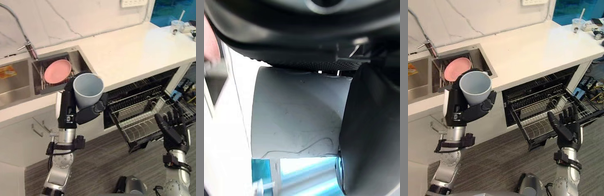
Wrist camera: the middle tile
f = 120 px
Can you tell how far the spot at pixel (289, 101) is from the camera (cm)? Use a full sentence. In this image, the depth of the spot at pixel (289, 101) is roughly 7.9 cm.
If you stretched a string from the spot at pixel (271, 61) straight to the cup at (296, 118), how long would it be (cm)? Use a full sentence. The cup at (296, 118) lies at a distance from the spot at pixel (271, 61) of about 3.6 cm.
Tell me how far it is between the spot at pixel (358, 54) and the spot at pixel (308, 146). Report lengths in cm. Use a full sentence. The estimated distance from the spot at pixel (308, 146) to the spot at pixel (358, 54) is 5.9 cm.
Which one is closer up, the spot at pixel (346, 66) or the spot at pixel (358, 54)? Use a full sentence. Weighing the spot at pixel (346, 66) against the spot at pixel (358, 54) for camera distance, the nearer is the spot at pixel (358, 54).
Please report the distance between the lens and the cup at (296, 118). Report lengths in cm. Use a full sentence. The range from the camera to the cup at (296, 118) is 7.7 cm.
